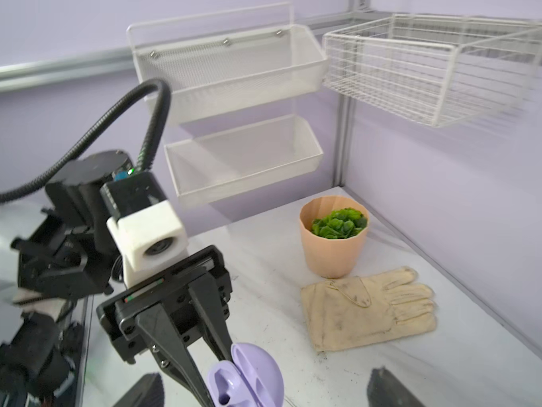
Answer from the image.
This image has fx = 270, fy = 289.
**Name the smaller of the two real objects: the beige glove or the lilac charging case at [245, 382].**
the lilac charging case

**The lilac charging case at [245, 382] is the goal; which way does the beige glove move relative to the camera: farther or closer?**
closer

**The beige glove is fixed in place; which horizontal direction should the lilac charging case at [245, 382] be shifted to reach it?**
right

